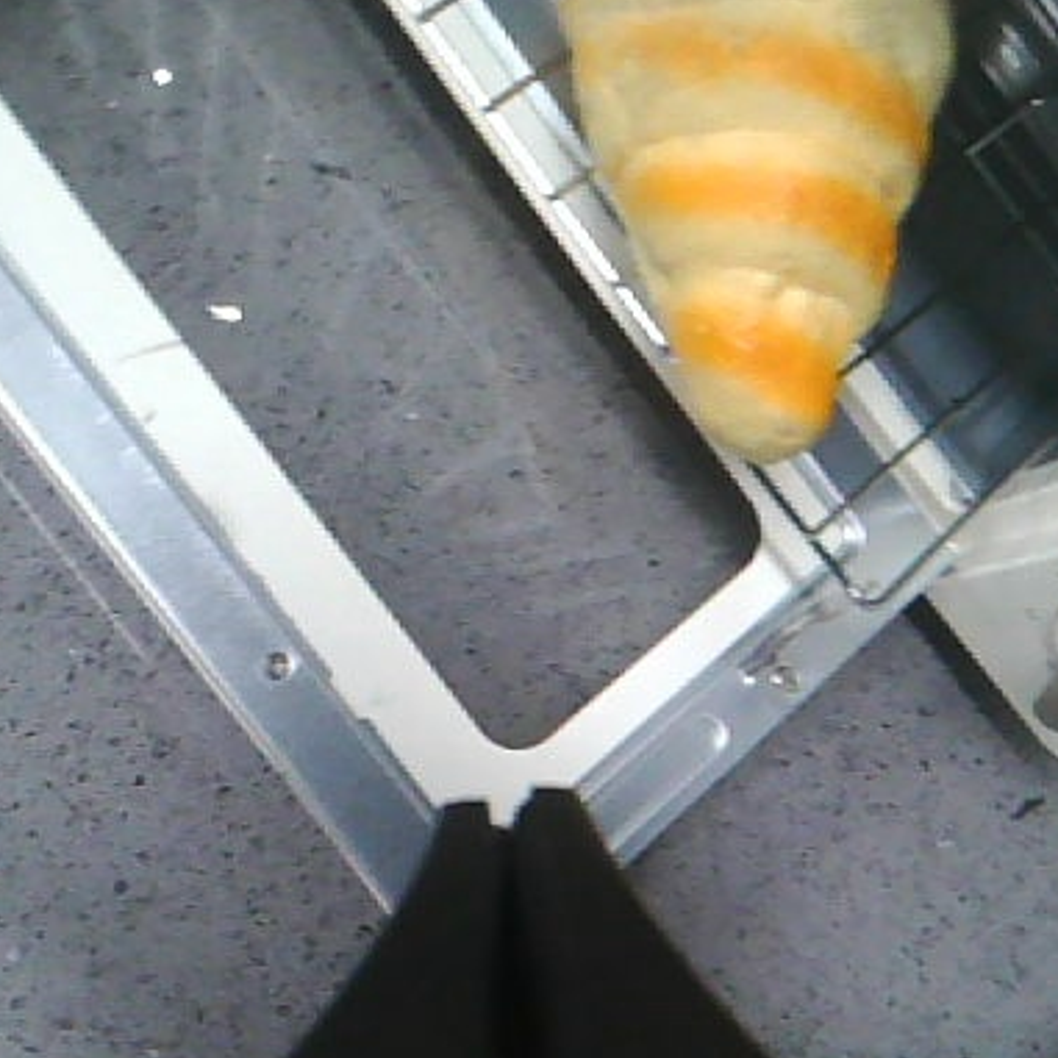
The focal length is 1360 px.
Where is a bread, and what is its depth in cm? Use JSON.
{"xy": [756, 31], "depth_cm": 25.9}
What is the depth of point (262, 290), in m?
0.340
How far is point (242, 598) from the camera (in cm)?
29.6
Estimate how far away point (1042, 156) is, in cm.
39.6
